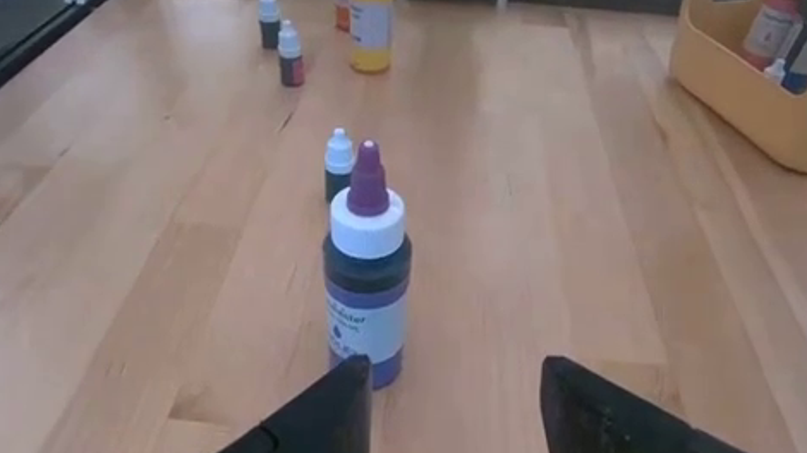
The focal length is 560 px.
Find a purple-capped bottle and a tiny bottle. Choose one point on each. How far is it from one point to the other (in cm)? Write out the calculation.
Purple-capped bottle: pixel (366, 246), depth ≈ 19.8 cm
Tiny bottle: pixel (291, 54), depth ≈ 42.5 cm
Offset across the image ≈ 18.4 cm
Depth offset = 42.5 - 19.8 = 22.7 cm
Total distance = sqrt(offset across the image^2 + depth offset^2) = sqrt(18.4^2 + 22.7^2) = 29.2 cm
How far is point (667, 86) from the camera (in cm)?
47.3
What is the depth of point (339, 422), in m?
0.077
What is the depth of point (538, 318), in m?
0.288
